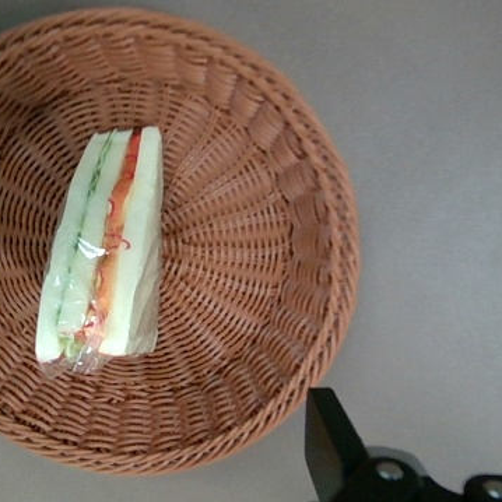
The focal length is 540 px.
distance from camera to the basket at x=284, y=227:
36.9 centimeters
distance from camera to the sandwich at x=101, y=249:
29.3 centimeters
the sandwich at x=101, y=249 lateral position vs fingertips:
Left: 5.0 centimeters
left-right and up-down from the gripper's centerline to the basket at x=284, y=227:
Right: 5.8 centimeters and up: 1.3 centimeters
